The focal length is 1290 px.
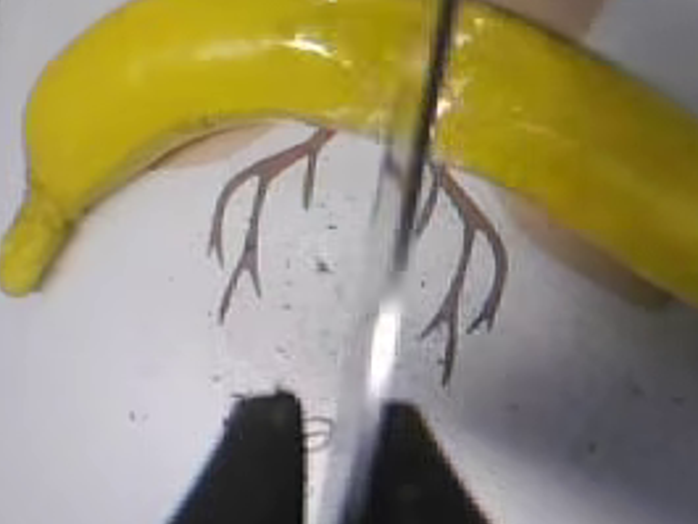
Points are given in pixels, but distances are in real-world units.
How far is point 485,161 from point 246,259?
0.215 feet

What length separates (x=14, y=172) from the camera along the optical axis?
306 mm

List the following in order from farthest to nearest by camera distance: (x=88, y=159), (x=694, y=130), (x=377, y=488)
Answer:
(x=88, y=159)
(x=694, y=130)
(x=377, y=488)

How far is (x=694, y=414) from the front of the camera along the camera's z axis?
0.281 meters

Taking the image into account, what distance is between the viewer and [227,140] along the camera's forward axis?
29.6 centimetres

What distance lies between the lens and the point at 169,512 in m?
0.300

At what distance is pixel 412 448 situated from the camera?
4.21 inches

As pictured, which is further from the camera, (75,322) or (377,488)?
(75,322)

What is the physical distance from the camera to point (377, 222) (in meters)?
0.288

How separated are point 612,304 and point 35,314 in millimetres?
132

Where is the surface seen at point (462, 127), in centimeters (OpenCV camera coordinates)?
(2.3, -2.7, 25.8)

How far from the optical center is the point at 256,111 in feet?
0.880

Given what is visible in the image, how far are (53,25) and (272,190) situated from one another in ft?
0.225

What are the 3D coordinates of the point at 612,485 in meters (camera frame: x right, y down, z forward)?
(0.056, 0.047, 0.284)

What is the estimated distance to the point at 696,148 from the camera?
0.826ft

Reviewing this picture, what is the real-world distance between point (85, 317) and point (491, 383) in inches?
3.73

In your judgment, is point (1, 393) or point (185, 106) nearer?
point (185, 106)

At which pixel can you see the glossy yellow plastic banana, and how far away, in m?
(612, 169), 0.253 m
